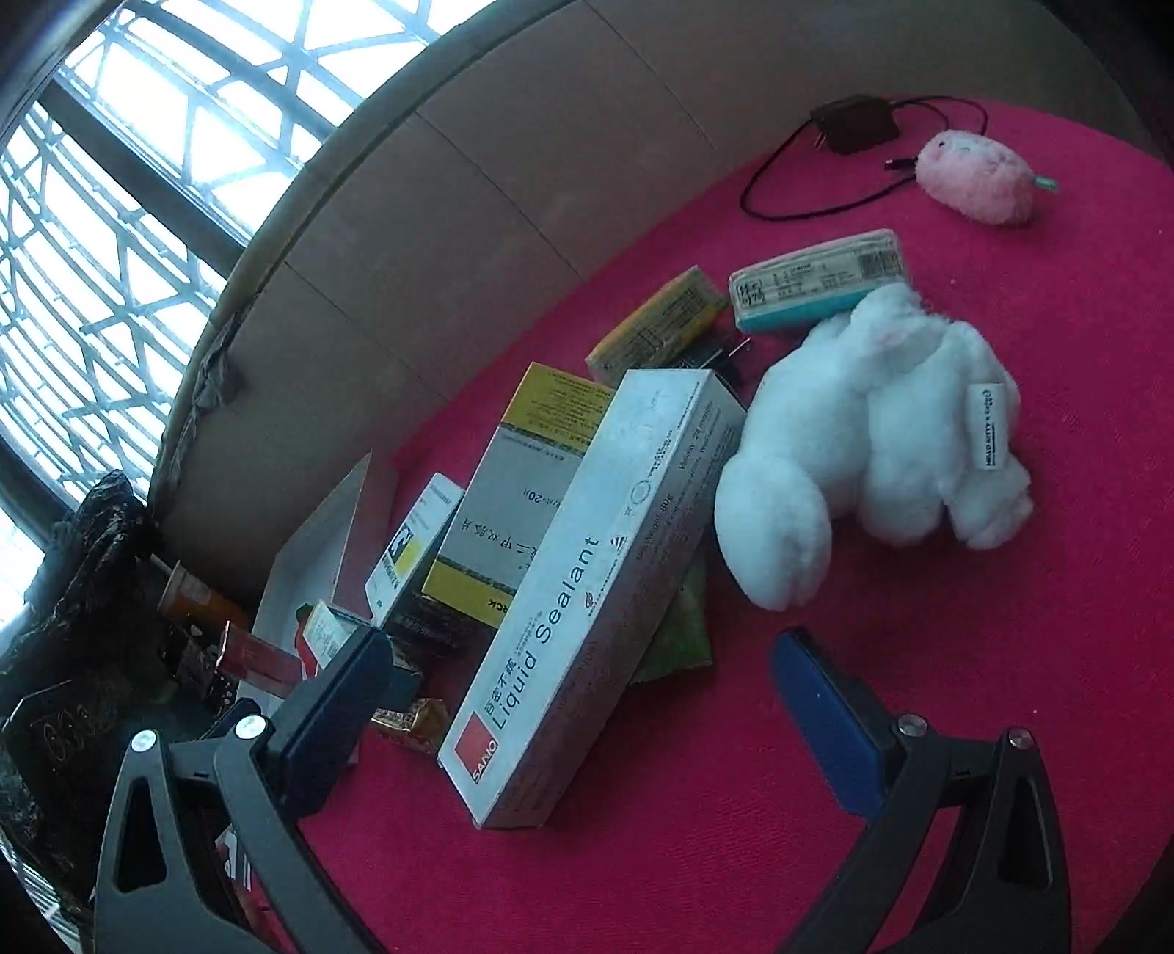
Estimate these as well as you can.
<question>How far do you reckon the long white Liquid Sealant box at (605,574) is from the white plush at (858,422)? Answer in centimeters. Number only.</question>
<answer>8.4</answer>
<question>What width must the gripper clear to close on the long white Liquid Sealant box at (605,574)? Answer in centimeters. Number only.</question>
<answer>4.9</answer>
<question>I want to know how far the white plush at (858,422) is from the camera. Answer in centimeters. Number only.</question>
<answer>9.9</answer>
